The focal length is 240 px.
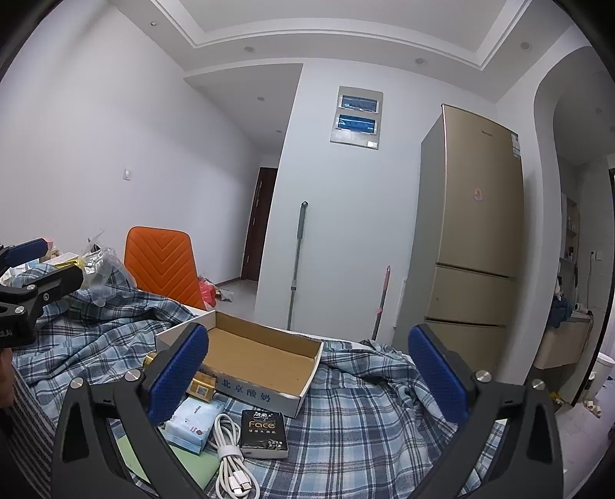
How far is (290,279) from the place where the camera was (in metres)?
1.532

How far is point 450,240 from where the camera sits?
2.981ft

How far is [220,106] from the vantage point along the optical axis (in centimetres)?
238.0

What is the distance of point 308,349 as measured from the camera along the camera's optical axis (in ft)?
1.408

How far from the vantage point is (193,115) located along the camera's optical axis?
6.757 ft

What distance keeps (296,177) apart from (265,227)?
9.409 feet

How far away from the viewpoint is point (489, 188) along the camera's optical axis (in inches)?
33.40

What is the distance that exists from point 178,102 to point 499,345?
320.6cm

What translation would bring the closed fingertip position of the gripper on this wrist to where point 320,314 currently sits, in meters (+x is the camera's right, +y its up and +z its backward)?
(0.091, -0.345, -1.380)

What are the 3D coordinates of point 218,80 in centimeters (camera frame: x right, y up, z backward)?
(-89.2, 178.7, -178.5)

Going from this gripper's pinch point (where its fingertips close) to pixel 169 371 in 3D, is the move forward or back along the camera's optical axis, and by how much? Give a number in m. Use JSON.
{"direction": "back", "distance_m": 0.060}

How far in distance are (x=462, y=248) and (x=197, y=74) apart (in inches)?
102.80

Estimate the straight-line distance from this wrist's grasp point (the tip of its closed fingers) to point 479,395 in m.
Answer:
0.096

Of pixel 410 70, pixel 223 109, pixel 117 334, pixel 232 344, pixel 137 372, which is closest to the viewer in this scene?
pixel 137 372

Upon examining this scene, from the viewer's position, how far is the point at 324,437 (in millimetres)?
223

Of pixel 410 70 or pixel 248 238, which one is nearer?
pixel 410 70

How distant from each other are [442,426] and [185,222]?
2828 millimetres

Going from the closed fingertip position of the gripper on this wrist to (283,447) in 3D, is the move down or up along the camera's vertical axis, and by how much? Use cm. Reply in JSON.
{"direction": "down", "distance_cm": 15.5}

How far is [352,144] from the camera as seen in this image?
56.86 inches

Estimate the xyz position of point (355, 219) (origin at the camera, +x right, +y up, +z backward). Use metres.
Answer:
(0.310, 0.235, -1.463)

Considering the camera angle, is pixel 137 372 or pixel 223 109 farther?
pixel 223 109

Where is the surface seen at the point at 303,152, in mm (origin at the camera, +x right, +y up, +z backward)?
(-17, 703, -1498)

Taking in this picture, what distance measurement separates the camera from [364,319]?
1.467 m

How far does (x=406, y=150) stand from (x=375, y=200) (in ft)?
1.414

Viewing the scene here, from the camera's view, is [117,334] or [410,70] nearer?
[117,334]

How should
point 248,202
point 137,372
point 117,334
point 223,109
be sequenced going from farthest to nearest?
1. point 248,202
2. point 223,109
3. point 117,334
4. point 137,372

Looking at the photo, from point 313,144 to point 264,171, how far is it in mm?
3057
